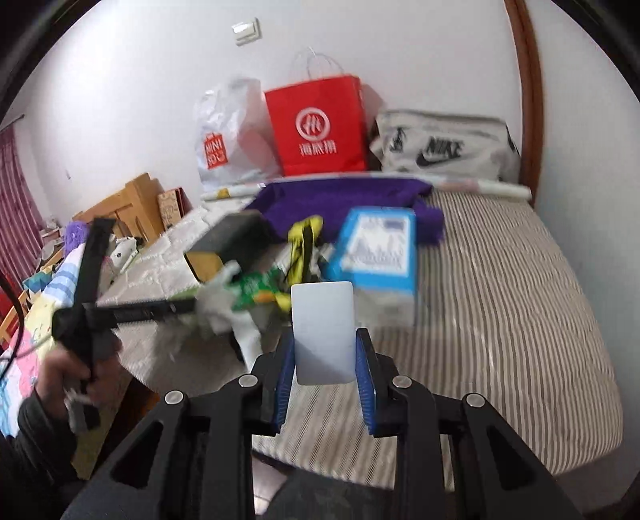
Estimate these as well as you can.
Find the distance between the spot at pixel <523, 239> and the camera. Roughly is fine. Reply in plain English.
That's 326 mm.
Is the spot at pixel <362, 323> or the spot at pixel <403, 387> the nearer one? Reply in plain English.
The spot at pixel <403, 387> is closest.
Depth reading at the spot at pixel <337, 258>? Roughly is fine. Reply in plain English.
It's 254 mm away.
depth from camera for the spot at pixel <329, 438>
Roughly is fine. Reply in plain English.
Approximately 169 mm.
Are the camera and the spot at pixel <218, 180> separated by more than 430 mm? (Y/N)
Y.
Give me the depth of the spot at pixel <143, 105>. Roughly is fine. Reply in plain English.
660 mm, roughly.
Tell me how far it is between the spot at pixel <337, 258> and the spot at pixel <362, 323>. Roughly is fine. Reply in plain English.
That's roughly 72 mm.
